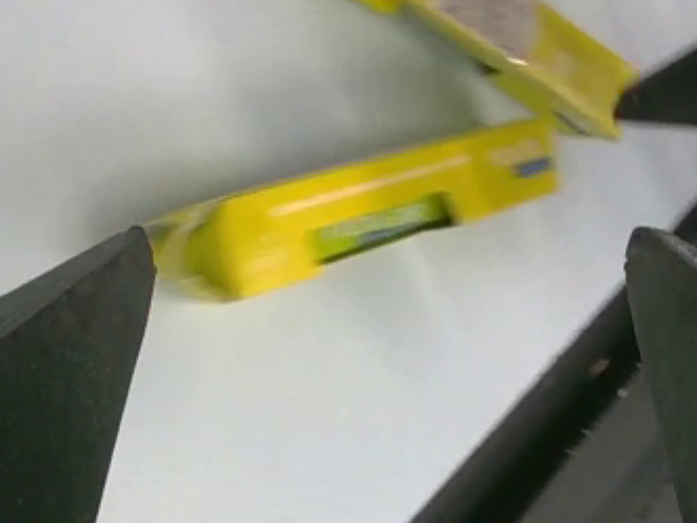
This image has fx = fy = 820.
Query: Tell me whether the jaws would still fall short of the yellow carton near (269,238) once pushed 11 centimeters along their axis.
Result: no
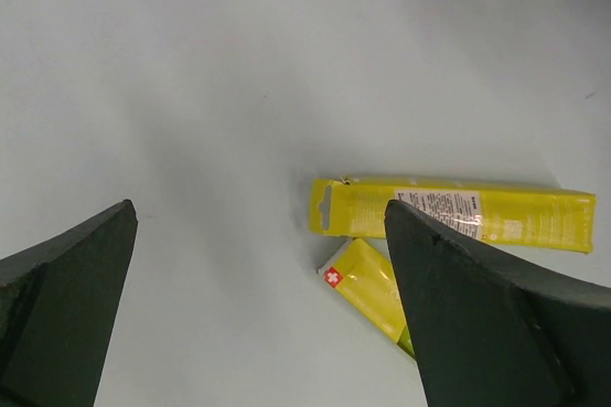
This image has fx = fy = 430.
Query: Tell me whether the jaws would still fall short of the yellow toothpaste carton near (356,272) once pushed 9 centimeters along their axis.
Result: no
